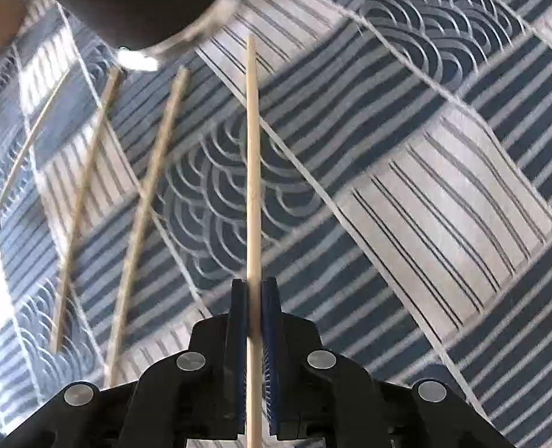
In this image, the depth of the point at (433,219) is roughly 140 mm.
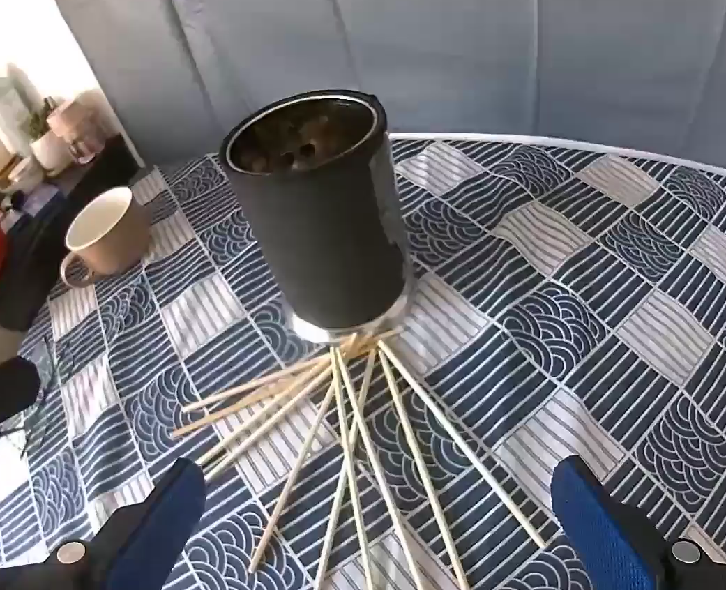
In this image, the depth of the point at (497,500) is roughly 251 mm.
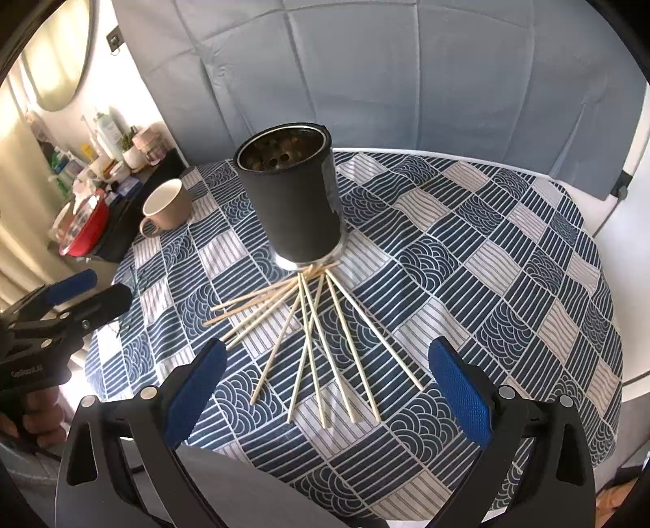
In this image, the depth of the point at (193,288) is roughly 362 mm.
